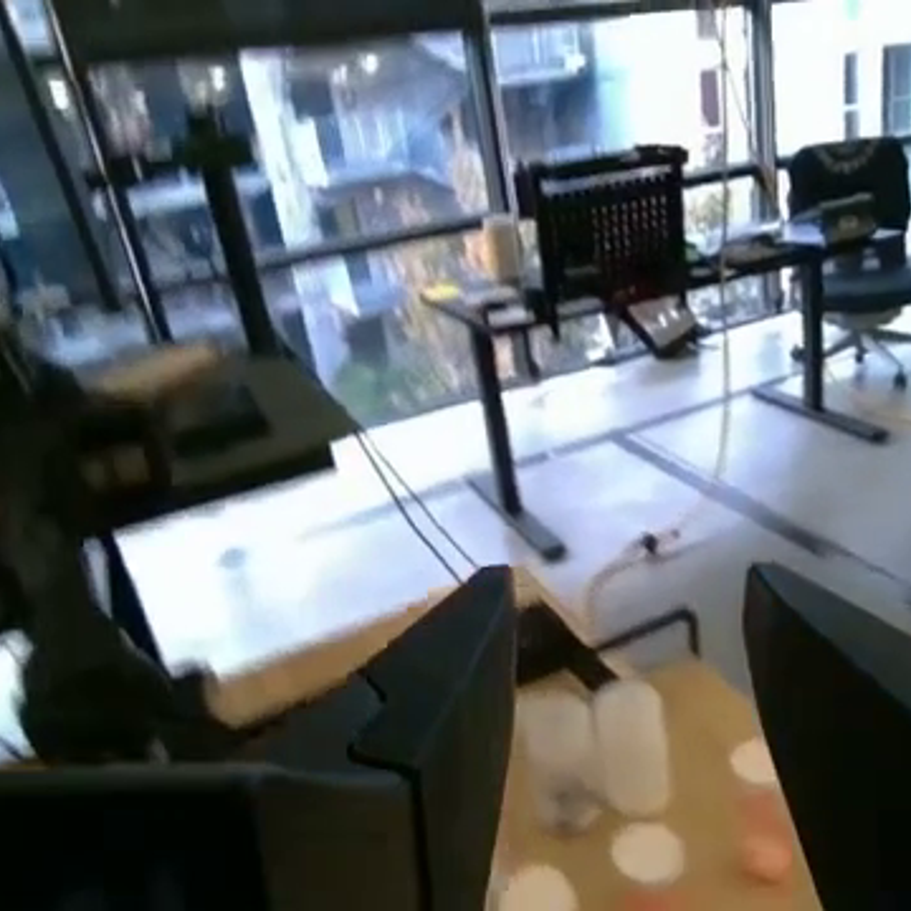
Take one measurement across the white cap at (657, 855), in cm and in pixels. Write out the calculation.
True span ~ 2.7 cm
Opposite edges: (613, 855), (684, 855)
Apparent span = 684 - 613 = 71 px
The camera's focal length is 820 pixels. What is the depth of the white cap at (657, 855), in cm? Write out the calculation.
Depth = focal length * true span / apparent span = 820 * 2.7 / 71 = 31.2 cm
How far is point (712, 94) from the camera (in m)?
4.030
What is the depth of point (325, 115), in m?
3.393
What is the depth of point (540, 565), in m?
2.599
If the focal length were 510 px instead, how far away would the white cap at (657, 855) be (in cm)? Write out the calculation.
Depth = focal length * true span / apparent span = 510 * 2.7 / 71 = 19.4 cm
